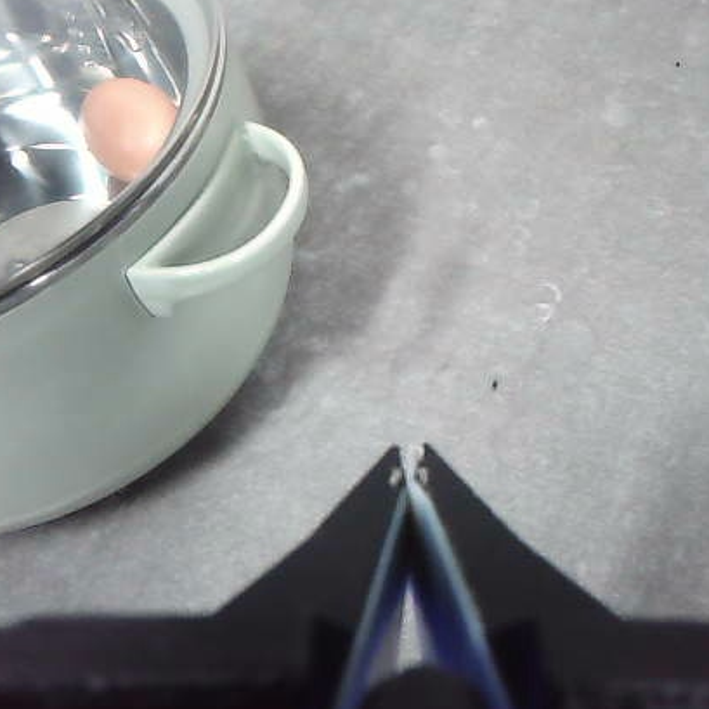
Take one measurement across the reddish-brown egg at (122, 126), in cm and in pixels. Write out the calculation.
Actual size ~ 4.2 cm
Edges: (94, 155), (160, 89)
Size in pixels = sqrt((160 - 94)**2 + (155 - 89)**2) = 93 px
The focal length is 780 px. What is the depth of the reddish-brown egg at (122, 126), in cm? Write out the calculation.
Distance from the camera = focal length * actual size / size in pixels = 780 * 4.2 / 93 = 35.2 cm
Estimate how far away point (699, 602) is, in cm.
28.7
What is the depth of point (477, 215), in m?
0.398
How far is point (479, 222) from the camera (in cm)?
39.5
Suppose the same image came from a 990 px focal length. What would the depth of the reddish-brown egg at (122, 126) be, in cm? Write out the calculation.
Distance from the camera = focal length * actual size / size in pixels = 990 * 4.2 / 93 = 44.7 cm
